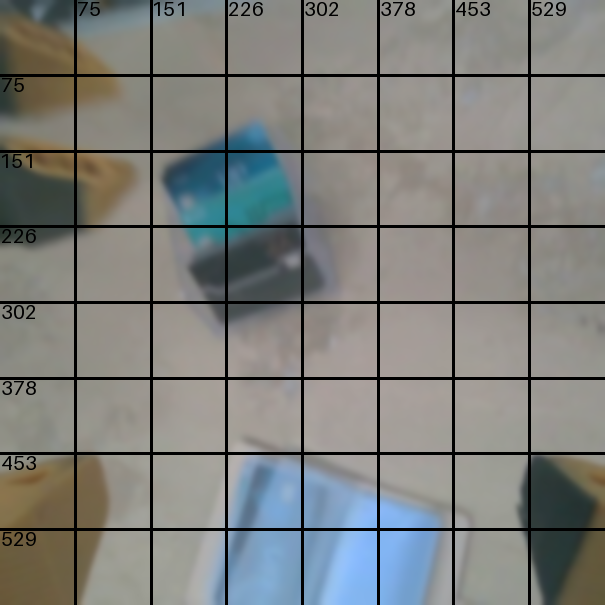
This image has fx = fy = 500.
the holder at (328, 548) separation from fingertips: 9.2 inches
